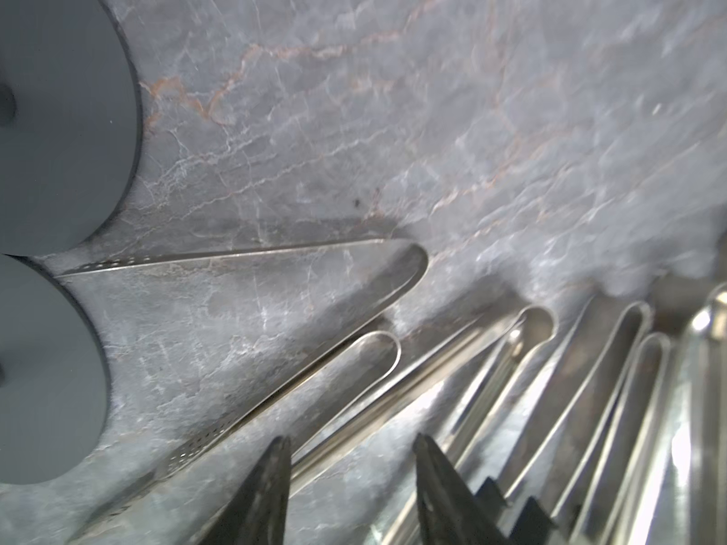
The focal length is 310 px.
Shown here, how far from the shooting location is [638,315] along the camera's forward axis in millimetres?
146

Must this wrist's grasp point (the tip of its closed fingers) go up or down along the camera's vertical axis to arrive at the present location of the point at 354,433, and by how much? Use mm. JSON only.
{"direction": "down", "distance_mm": 36}

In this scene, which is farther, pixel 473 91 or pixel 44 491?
pixel 44 491

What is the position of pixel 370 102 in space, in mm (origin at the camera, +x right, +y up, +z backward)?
(3, 75, -146)

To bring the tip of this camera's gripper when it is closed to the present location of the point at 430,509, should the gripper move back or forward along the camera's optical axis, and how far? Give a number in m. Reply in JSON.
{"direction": "back", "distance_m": 0.017}

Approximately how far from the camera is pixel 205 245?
158 mm

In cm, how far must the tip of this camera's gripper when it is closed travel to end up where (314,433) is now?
9.1

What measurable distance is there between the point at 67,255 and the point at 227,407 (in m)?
0.117

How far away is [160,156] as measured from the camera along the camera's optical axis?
151mm

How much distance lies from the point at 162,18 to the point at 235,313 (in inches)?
5.41

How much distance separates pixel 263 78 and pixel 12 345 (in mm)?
199

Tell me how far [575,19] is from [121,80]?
8.27 inches

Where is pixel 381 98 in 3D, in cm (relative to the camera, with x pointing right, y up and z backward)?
(0.8, 7.7, -14.5)

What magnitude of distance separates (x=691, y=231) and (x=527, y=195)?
0.080 meters

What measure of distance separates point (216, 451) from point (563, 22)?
27.3 centimetres

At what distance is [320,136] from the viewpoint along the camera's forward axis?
14.9 cm

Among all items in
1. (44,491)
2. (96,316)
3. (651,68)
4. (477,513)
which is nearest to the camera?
(477,513)

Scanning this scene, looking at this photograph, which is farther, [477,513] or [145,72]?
[145,72]

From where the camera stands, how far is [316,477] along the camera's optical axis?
7.09 inches

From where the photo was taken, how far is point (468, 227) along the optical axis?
0.155m

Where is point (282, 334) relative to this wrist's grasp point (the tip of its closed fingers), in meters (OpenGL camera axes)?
(-0.041, 0.020, -0.071)

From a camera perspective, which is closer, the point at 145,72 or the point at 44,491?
the point at 145,72

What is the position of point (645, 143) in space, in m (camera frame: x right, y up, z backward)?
(0.130, 0.056, -0.147)

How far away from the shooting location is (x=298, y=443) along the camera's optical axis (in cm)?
17.6

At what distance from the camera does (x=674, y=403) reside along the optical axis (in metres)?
0.155

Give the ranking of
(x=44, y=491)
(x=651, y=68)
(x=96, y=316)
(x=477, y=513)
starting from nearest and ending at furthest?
(x=477, y=513)
(x=651, y=68)
(x=96, y=316)
(x=44, y=491)

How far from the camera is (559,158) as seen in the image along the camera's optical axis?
14.9cm
